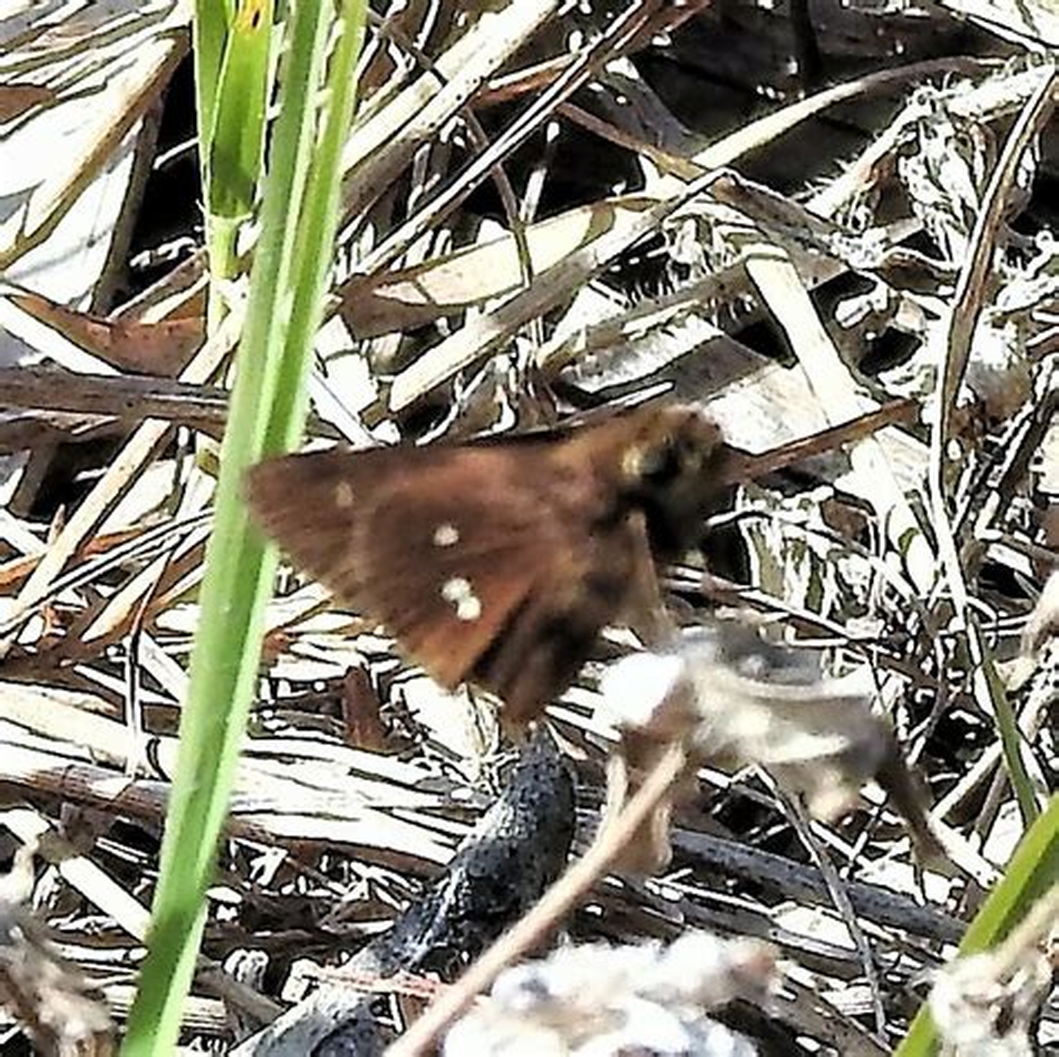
is the brown skipper butterfly more distant from the lens than the spot at (246, 144)
True or false?
false

is the spot at (322, 684) more distant from the lens than the spot at (191, 796)
True or false?
true

need distance the brown skipper butterfly at (510, 535) to the spot at (191, 796)
Measure in cm. Just the number.
1.5

Has the spot at (43, 664) got more than 42cm of space between it and the camera? True or false?
false

